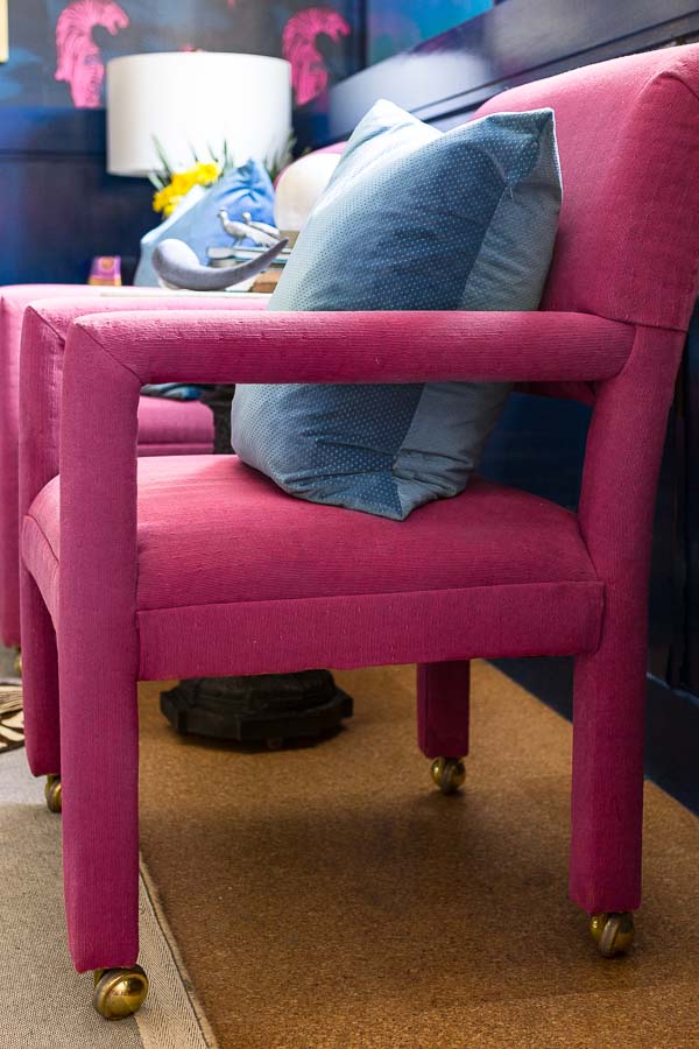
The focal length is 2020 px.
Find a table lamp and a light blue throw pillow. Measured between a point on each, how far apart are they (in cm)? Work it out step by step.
Table lamp: pixel (193, 110), depth ~ 397.1 cm
Light blue throw pillow: pixel (407, 262), depth ~ 205.8 cm
Difference in the image plane ~ 65.8 cm
Depth difference = 397.1 - 205.8 = 191.3 cm
Total distance = sqrt(difference in the image plane**2 + depth difference**2) = sqrt(65.8**2 + 191.3**2) = 202.3 cm
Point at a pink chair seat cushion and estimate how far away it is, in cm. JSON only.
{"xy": [317, 544], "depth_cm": 199.0}
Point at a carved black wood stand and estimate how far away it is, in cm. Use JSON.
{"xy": [252, 694], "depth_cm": 264.2}
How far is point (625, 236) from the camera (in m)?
2.039
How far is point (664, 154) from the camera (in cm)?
202.5
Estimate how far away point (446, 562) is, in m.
2.017
